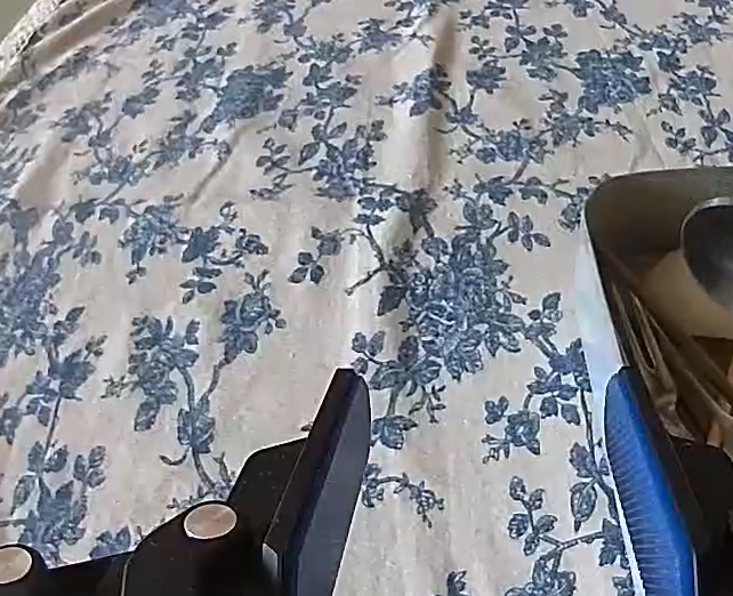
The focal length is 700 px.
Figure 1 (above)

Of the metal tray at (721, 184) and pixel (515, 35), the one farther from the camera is pixel (515, 35).
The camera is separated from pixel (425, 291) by 32.0 cm.
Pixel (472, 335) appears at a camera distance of 30.0 cm.
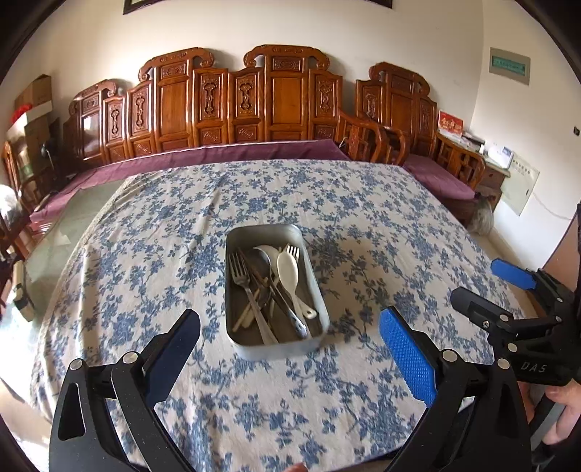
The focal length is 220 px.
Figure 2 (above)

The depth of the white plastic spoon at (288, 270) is 34.0 cm.
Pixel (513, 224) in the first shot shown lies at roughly 33.7 cm from the camera.
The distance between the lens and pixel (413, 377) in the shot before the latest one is 29.1 cm.
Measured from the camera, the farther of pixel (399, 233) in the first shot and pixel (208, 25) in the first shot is pixel (208, 25) in the first shot.
